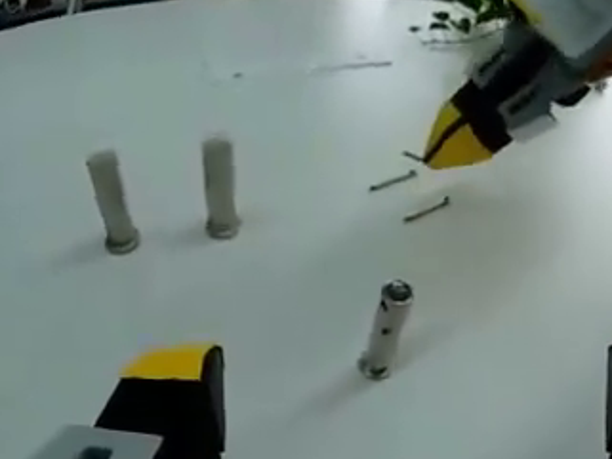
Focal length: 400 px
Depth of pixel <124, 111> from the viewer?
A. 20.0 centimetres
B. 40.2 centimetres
B
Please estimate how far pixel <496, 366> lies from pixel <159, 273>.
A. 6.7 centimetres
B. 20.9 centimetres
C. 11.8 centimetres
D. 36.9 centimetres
B
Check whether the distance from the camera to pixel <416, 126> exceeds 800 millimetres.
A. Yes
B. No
B
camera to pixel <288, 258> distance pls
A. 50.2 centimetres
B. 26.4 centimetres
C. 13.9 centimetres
B
